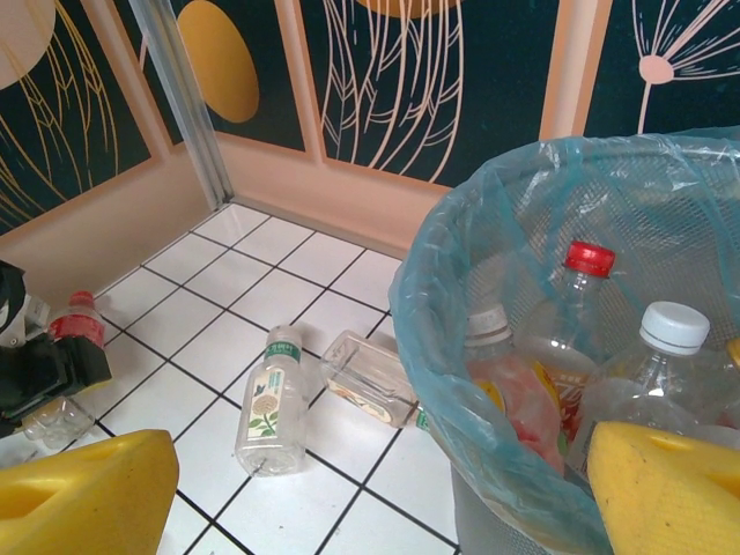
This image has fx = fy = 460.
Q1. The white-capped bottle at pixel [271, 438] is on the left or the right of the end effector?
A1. left

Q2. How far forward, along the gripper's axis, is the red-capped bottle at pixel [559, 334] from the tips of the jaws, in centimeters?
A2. about 22 centimeters

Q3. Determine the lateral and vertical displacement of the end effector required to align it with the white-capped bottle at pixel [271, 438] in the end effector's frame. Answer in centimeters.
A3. 9 centimeters to the left and 24 centimeters down

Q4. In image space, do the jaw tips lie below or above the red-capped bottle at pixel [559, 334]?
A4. below

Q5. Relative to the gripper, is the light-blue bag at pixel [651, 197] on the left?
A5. no

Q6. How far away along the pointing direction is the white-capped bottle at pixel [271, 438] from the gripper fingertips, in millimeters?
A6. about 238 millimeters

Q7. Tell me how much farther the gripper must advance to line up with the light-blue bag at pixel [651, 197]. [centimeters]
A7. about 22 centimeters

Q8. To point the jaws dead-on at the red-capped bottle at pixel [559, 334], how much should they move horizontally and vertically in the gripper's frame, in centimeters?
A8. 14 centimeters to the right and 11 centimeters down

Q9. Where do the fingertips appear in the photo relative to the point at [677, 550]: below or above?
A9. above

